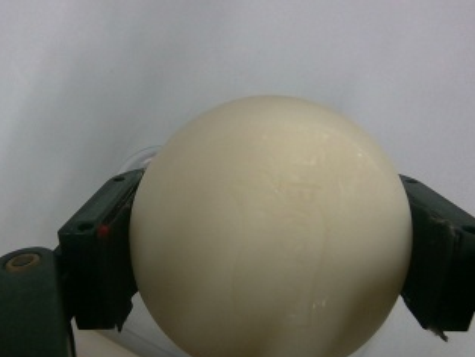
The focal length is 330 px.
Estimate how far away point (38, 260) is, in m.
0.07
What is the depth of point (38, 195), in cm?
16.4
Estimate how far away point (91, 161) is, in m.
0.16
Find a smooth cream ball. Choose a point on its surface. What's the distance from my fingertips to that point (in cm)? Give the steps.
Where the fingertips would meet: at (258, 203), depth ≈ 11.4 cm
Smooth cream ball: at (271, 238), depth ≈ 6.9 cm
Ahead = object depth - fingertip depth = 6.9 - 11.4 = -4.5 cm
Right of the fingertips ≈ -0.1 cm
Down from the fingertips ≈ 0.4 cm
Total distance = √(ahead² + right² + down²) = √((-4.5)² + (-0.1)² + 0.4²) = 4.5 cm
